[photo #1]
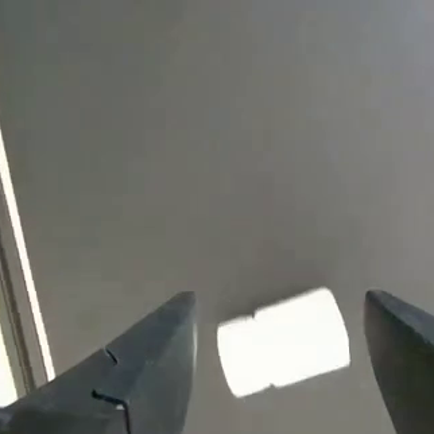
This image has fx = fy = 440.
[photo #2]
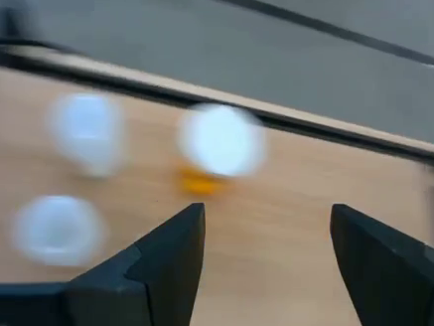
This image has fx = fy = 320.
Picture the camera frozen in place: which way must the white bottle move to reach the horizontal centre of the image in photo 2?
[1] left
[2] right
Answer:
[2] right
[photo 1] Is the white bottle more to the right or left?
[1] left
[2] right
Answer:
[2] right
